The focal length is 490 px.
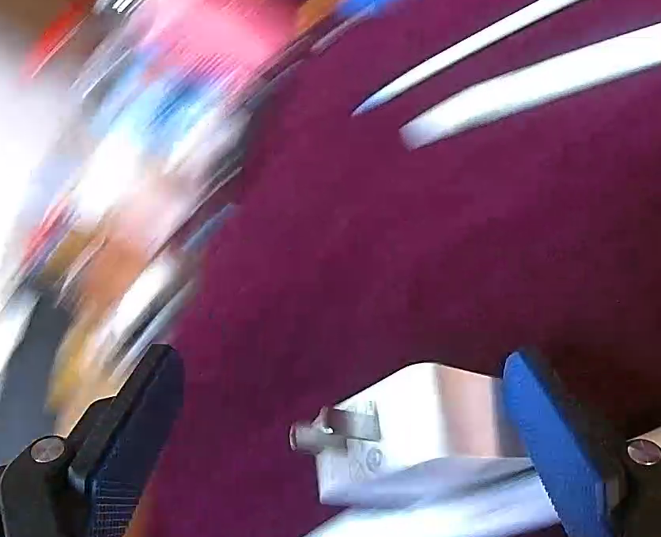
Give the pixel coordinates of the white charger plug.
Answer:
(387,452)

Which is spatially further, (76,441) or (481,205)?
(481,205)

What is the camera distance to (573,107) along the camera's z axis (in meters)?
0.156

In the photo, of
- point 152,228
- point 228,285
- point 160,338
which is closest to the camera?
point 228,285

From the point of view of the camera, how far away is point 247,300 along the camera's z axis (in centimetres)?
29.8

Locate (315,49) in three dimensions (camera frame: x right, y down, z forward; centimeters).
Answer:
(-1.4, -18.6, 38.6)

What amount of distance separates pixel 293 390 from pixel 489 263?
0.113 meters

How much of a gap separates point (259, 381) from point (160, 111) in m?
0.349

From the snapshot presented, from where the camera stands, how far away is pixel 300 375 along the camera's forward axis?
227mm

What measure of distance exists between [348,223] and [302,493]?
132 millimetres

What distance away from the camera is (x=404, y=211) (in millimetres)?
214

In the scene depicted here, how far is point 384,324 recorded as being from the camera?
0.647ft

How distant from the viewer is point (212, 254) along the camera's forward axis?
1.241ft

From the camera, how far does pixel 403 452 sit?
106mm

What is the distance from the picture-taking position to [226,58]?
0.444m

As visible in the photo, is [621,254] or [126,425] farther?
[621,254]

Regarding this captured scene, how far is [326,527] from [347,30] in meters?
0.340

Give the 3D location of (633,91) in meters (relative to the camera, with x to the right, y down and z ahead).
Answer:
(0.105, -0.059, 0.136)
